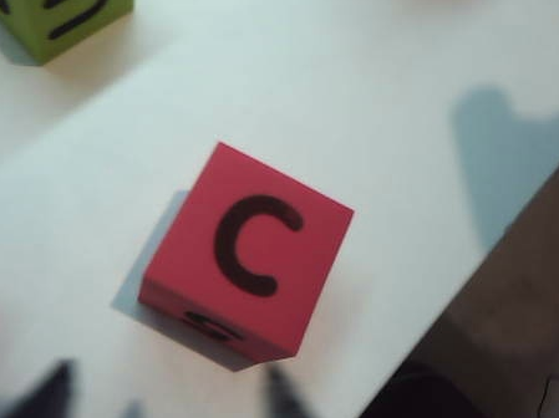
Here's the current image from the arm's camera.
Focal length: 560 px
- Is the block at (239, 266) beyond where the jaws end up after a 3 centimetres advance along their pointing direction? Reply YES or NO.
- YES.
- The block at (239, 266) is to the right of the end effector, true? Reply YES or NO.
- YES.
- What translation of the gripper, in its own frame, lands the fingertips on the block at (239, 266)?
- Right by 1.3 centimetres / down by 3.2 centimetres / forward by 6.8 centimetres.
